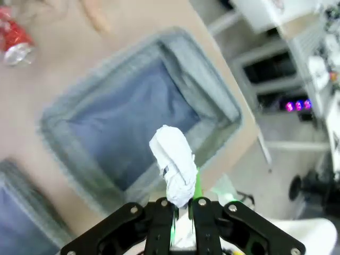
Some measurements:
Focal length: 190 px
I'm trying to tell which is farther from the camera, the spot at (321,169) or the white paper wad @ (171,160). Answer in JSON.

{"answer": "spot at (321,169)"}

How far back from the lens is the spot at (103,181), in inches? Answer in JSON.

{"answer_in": 11.9}

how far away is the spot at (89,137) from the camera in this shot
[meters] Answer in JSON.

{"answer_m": 0.298}

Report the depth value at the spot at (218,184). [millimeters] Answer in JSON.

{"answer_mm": 595}

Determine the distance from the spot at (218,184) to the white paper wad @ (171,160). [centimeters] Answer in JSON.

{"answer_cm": 52.9}

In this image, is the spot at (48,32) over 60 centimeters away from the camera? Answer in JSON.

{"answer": false}

